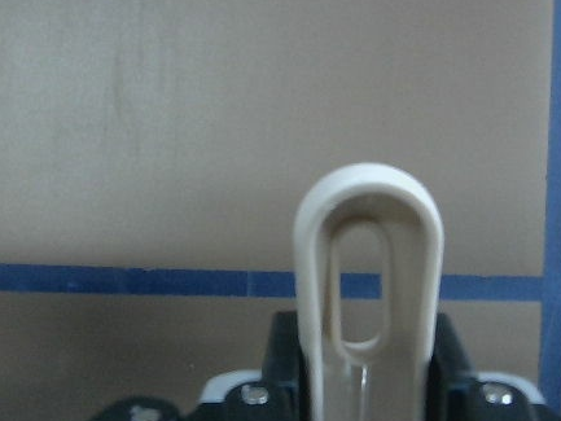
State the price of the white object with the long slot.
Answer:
Can't tell from the photo.
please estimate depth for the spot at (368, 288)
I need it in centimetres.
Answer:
22.7 cm
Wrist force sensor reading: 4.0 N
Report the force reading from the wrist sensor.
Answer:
4.0 N
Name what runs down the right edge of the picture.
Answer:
A blue stripe.
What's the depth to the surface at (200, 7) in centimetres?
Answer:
22.8 cm
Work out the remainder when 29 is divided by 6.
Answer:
5
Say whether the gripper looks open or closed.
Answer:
It looks closed.
